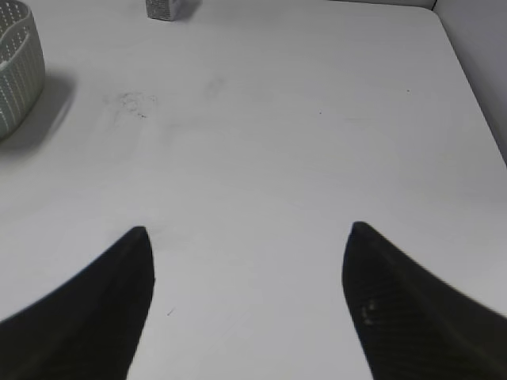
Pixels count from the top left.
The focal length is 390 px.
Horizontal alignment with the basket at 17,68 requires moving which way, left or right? left
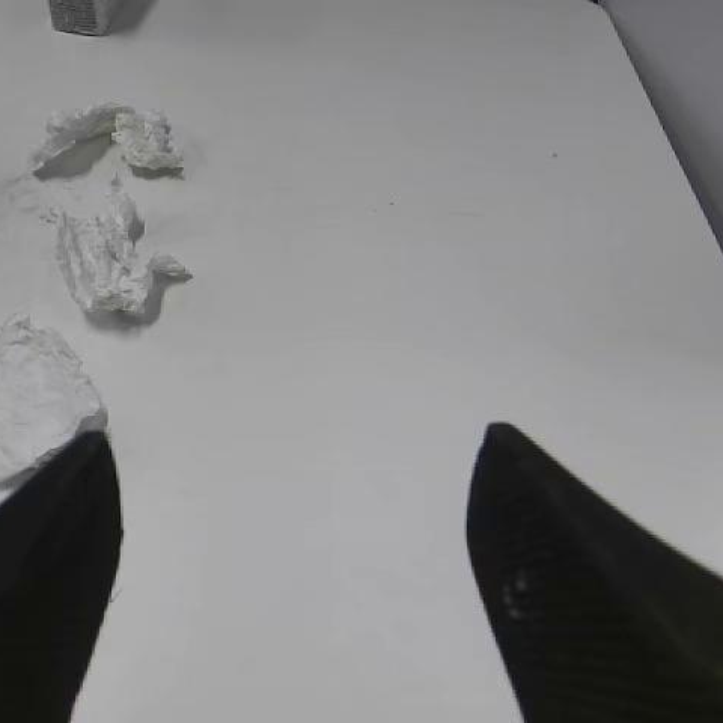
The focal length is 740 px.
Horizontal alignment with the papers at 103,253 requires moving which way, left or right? left
